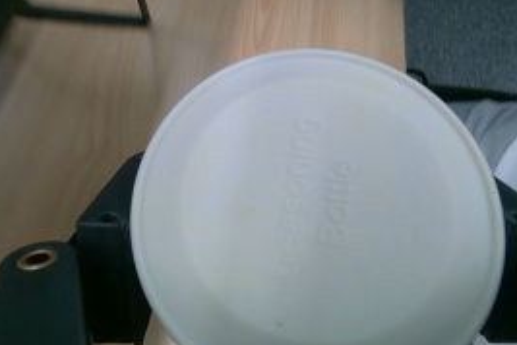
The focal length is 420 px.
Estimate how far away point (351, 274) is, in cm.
7.1
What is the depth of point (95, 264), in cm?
7.4
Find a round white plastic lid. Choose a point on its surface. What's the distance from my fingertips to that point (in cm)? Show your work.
Where the fingertips would meet: at (283, 177), depth: about 11.4 cm
Round white plastic lid: at (318, 212), depth: about 7.5 cm
Ahead = object depth - fingertip depth = 7.5 - 11.4 = -3.9 cm
Right of the fingertips: about 0.3 cm
Down from the fingertips: about 0.4 cm
Straight-line distance = sqrt(ahead^2 + right^2 + down^2) = sqrt((-3.9)^2 + 0.3^2 + 0.4^2) = 3.9 cm
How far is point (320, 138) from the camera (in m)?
0.080
